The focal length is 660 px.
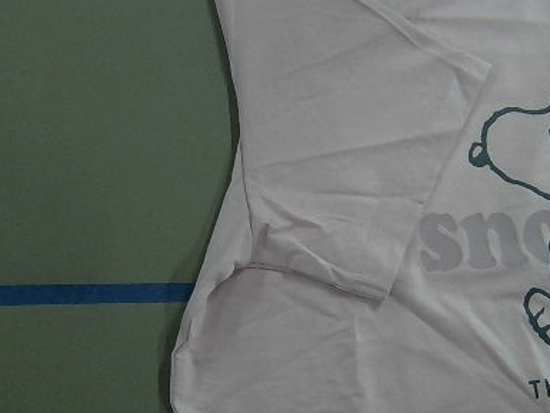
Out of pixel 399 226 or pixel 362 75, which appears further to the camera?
pixel 362 75

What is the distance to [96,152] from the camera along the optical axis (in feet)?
1.203

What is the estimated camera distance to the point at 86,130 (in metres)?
0.369

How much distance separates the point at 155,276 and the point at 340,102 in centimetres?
15.1

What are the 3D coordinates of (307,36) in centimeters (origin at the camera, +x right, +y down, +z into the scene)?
(2.0, -10.5, 40.9)

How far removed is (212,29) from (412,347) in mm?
220

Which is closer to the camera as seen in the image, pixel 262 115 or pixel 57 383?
pixel 57 383

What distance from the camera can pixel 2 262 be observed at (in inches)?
13.47

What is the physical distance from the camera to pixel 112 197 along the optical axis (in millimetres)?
361

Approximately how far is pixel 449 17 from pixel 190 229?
8.73 inches

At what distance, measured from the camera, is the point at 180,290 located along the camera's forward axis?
0.353m

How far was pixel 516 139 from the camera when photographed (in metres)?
0.414

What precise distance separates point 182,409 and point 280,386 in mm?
51

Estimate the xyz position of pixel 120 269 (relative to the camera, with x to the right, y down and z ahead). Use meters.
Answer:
(-0.080, 0.033, 0.351)

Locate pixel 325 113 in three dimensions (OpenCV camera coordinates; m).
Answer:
(0.030, -0.056, 0.396)

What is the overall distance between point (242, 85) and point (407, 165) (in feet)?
0.359

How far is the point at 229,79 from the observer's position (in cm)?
39.5

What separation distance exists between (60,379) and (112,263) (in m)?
0.062

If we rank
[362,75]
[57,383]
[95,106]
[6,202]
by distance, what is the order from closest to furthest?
[57,383] → [6,202] → [95,106] → [362,75]

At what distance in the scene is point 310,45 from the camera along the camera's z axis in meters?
0.407

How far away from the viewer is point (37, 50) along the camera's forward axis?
0.378 meters

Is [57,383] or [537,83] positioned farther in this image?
[537,83]

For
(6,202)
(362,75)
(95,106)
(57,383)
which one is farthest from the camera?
(362,75)
